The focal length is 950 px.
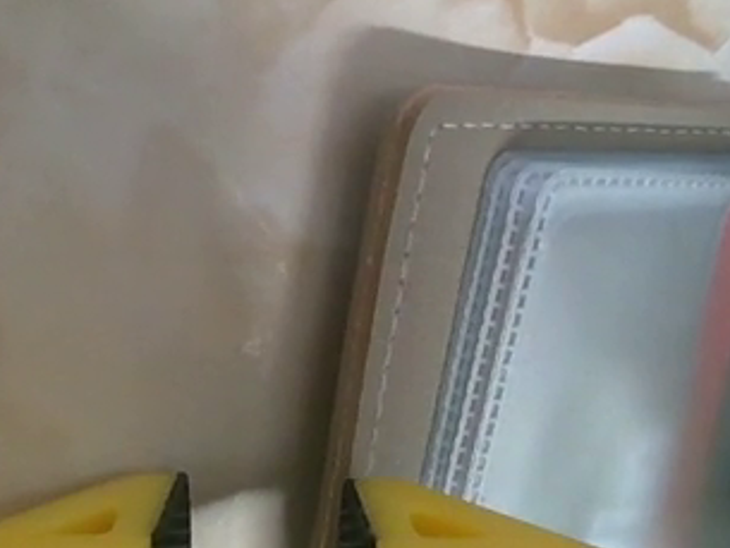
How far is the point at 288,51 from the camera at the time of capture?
3.34 inches

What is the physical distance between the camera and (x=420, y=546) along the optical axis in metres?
0.077

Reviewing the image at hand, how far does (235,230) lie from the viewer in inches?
3.47

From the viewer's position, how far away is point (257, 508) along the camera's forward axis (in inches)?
4.05

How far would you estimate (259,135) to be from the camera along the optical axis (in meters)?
0.086

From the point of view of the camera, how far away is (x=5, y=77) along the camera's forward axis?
7.0 cm

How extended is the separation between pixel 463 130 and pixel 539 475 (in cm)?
4.5

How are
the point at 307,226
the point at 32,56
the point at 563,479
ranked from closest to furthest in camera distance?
the point at 32,56, the point at 307,226, the point at 563,479

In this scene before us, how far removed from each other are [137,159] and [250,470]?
37 mm

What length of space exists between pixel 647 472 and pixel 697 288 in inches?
1.00

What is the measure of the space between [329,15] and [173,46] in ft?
0.053

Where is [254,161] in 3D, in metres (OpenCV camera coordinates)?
(-0.010, -0.011, 0.087)

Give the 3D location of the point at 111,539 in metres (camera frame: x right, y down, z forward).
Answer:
(-0.020, 0.021, 0.076)

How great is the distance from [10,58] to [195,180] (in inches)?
0.80

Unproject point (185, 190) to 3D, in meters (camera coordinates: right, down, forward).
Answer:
(-0.016, -0.008, 0.083)

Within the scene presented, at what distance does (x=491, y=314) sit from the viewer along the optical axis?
0.102 metres

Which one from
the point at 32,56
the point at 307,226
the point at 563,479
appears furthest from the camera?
the point at 563,479

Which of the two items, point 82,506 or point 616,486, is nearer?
point 82,506

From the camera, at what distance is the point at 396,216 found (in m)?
0.092

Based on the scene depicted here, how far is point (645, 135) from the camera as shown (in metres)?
0.116

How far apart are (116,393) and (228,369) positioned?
0.012 m

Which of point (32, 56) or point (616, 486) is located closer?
point (32, 56)

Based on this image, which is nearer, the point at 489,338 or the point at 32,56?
the point at 32,56
